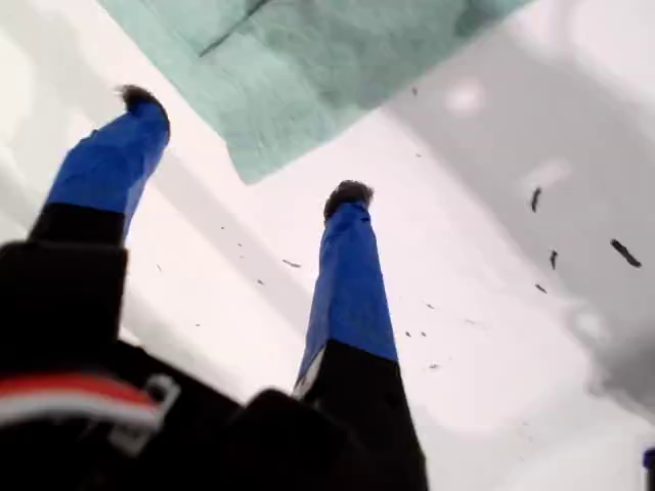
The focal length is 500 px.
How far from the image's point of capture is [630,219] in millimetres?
186

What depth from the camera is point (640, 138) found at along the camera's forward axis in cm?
17.0

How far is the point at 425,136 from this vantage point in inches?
7.99

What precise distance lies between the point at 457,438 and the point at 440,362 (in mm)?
63

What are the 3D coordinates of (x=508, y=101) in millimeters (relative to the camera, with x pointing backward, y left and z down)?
(-181, -66, -52)

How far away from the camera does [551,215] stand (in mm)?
199

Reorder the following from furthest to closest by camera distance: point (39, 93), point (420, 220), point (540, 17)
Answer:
point (39, 93) > point (420, 220) > point (540, 17)

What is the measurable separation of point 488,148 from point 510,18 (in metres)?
0.05

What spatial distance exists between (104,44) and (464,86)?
0.595 feet

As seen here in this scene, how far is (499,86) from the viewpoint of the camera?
179 mm

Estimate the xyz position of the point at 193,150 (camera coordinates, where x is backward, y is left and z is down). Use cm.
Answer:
(-27.0, 7.0, -5.1)

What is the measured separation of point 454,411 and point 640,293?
12.8cm

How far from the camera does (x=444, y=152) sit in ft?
0.67

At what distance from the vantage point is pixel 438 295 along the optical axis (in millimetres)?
247

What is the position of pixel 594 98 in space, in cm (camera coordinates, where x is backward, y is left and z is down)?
(-16.9, -9.0, -4.9)

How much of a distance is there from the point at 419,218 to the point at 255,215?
0.316 feet

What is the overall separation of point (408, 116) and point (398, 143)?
1.3 centimetres

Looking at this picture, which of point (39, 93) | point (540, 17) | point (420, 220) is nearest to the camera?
point (540, 17)

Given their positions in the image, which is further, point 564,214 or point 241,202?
point 241,202

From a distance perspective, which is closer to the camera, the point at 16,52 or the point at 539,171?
the point at 539,171

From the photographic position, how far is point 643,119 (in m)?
0.17

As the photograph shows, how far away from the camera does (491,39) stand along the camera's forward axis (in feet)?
0.56

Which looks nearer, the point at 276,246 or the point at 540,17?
the point at 540,17
